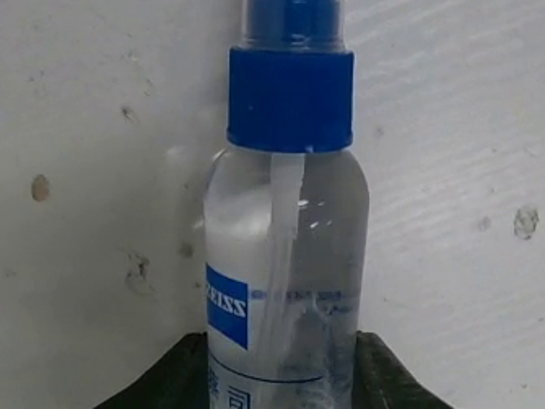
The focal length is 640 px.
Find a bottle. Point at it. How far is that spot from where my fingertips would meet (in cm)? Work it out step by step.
Where the fingertips would meet: at (285, 344), depth ~ 14.9 cm
Bottle: at (285, 199), depth ~ 11.2 cm
Ahead = object depth - fingertip depth = 11.2 - 14.9 = -3.7 cm
Right of the fingertips ~ 0.1 cm
Down from the fingertips ~ -2.9 cm
Straight-line distance = sqrt(ahead**2 + right**2 + down**2) = sqrt((-3.7)**2 + 0.1**2 + (-2.9)**2) = 4.7 cm
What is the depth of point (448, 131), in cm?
13.8
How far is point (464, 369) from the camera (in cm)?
16.4
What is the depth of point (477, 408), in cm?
16.9
